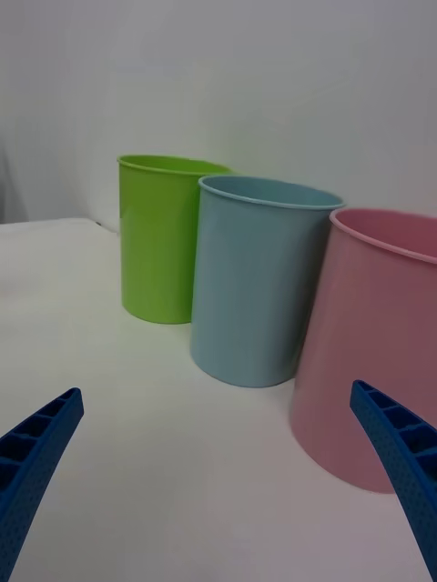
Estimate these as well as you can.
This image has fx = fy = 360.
Depth comparison between the surface at (284,69) and the surface at (132,151): which is farther? -> The surface at (132,151).
Point to a light blue bin. -> (254,291)
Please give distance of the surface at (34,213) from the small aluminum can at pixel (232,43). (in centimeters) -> No small aluminum can in this image.
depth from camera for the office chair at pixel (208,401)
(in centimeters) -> Not in this picture.
how far away is the surface at (248,15) from the surface at (345,356)
(in centimeters) -> 47.1 cm.
